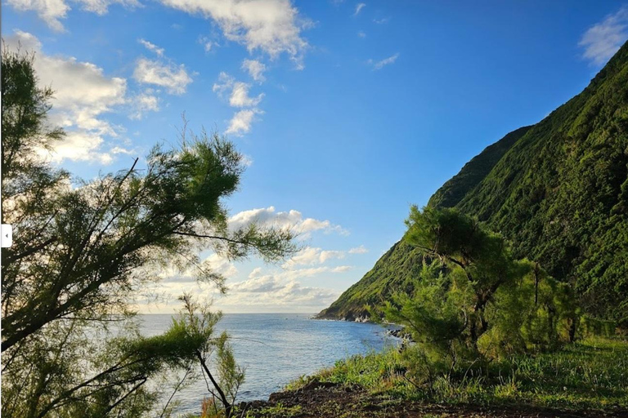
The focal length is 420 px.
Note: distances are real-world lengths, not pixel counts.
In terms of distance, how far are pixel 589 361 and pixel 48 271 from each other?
13200 mm

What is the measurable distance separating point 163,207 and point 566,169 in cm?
7676

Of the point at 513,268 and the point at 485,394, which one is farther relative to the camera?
the point at 513,268

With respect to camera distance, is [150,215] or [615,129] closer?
[150,215]

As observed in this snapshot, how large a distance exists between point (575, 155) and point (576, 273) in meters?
29.5

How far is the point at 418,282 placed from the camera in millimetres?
10320

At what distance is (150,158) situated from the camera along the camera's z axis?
4754 millimetres

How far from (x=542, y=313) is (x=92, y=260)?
14.9 m

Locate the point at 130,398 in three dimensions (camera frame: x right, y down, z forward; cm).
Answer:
(-190, 197, 430)

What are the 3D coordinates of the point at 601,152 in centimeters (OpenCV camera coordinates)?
(4164, -823, 6016)

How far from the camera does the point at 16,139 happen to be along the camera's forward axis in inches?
143

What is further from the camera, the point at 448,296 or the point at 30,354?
the point at 448,296

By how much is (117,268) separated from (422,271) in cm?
795

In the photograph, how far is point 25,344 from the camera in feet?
11.2

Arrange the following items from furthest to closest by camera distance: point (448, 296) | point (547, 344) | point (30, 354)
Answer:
point (547, 344)
point (448, 296)
point (30, 354)

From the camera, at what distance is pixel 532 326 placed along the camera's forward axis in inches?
556

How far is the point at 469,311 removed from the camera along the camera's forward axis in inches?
413

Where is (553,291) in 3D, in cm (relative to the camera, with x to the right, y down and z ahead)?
(865, 299, 1496)

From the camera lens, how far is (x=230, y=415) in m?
8.29

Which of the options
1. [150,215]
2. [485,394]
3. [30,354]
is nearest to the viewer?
[30,354]

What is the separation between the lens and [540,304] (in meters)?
14.7

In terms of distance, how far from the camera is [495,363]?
10.6 m

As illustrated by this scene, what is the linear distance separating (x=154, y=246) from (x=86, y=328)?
1.14 m
